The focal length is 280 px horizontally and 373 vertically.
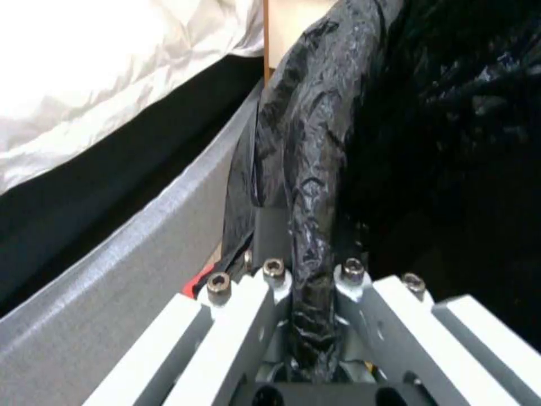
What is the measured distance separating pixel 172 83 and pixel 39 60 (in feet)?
0.64

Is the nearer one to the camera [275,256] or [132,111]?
[275,256]

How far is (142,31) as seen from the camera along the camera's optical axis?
1.300ft

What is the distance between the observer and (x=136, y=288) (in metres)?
0.49

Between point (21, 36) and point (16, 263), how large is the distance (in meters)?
0.21

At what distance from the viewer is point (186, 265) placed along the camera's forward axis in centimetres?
58.3

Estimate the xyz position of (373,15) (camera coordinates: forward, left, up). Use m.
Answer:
(0.118, -0.045, 0.061)

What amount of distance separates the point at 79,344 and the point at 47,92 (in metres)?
0.29

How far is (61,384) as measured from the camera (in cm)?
42.5

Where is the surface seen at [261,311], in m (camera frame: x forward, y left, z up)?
(0.083, 0.003, -0.025)

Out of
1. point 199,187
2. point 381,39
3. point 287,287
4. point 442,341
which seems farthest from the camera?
point 199,187

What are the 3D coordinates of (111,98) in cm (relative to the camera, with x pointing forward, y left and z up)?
(39.2, 22.8, 11.3)

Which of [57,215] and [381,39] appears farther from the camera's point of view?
[57,215]

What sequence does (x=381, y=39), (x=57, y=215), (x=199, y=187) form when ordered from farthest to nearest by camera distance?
1. (x=199, y=187)
2. (x=57, y=215)
3. (x=381, y=39)

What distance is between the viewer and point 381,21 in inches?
4.70

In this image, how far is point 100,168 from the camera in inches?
16.60

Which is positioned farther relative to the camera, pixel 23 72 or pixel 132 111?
pixel 132 111

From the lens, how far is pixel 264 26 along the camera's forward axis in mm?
638

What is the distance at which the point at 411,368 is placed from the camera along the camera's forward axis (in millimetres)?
72

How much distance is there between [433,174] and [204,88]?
496 millimetres

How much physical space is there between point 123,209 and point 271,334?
45.1 centimetres

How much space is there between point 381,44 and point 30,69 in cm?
36.8

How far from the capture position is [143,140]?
18.79 inches
